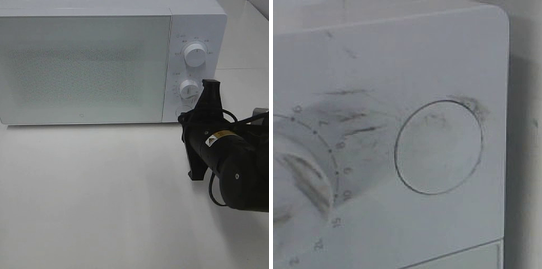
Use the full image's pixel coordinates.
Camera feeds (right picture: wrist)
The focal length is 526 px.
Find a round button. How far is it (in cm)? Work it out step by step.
Location: (440, 147)
Endpoints: (438, 101), (438, 194)
Apparent span = 194 - 101 = 93 px
Physical span: about 3.5 cm
Distance = focal length * physical span / apparent span = 526 * 3.5 / 93 = 19.8 cm
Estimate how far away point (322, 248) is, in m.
0.188
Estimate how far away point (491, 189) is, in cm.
20.7
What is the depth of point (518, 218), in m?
0.240
